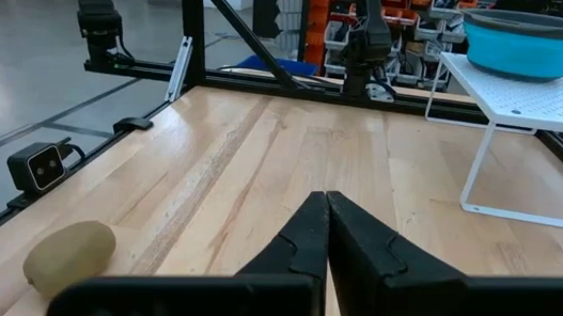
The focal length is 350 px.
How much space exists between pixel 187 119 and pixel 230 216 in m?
0.284

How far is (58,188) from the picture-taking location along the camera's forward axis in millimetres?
430

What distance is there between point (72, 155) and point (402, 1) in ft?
7.232

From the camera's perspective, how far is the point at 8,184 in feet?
5.747

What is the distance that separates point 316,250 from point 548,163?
667mm

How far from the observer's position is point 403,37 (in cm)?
222.8

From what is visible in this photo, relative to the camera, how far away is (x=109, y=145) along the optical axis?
20.87 inches

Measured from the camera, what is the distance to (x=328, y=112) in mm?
697

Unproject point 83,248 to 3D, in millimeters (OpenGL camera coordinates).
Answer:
(-170, -78, -302)

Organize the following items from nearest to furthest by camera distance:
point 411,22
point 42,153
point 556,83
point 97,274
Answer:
point 97,274 < point 42,153 < point 556,83 < point 411,22

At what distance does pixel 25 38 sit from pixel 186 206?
489.9 cm

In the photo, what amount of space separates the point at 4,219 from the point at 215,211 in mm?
225

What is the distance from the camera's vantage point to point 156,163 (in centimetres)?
49.2

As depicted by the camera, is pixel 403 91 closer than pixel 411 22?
Yes

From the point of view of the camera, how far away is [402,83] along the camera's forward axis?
2238mm

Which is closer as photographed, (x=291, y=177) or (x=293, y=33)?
(x=291, y=177)

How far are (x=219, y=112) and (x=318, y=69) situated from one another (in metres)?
1.973

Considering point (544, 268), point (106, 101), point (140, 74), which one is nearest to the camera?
point (544, 268)

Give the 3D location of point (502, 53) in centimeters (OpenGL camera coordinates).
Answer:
(31.8, 15.0, -48.0)

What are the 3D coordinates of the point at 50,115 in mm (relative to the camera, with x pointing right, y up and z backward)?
(-1624, 298, -2436)

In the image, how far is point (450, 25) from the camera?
204.6cm

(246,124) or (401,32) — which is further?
(401,32)

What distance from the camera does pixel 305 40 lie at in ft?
8.868
